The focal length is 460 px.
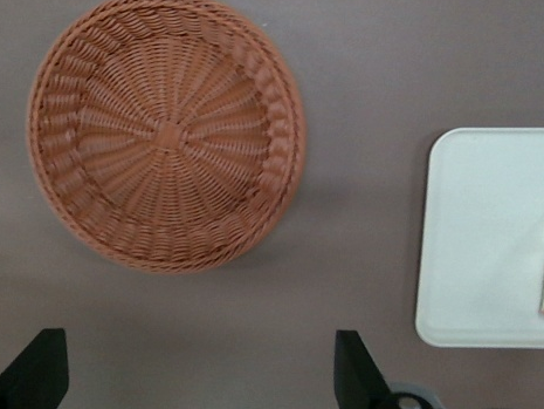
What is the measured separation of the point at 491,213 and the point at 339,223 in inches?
6.84

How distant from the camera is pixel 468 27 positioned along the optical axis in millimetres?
494

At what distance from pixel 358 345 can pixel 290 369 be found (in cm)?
48.4

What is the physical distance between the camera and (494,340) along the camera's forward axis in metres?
0.581

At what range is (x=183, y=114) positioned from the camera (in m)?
0.496

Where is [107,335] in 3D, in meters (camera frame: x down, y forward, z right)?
(0.169, 0.575, -0.213)

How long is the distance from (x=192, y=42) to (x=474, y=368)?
521 millimetres

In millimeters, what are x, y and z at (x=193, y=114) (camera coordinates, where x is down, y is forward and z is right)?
(-100, 497, -88)

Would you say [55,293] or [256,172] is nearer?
[256,172]

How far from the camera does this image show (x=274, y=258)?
55.3 centimetres

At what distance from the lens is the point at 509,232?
54.8 centimetres

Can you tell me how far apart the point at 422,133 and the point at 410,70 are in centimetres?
7.0

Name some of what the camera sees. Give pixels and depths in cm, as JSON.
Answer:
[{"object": "tray", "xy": [470, 244], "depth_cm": 55.1}, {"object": "basket", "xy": [165, 131], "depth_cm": 50.1}]

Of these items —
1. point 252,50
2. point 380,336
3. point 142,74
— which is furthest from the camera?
point 380,336

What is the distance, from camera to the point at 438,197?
53.5cm

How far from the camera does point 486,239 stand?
54.9cm

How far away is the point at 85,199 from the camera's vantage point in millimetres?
504

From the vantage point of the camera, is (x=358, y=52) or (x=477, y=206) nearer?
(x=358, y=52)
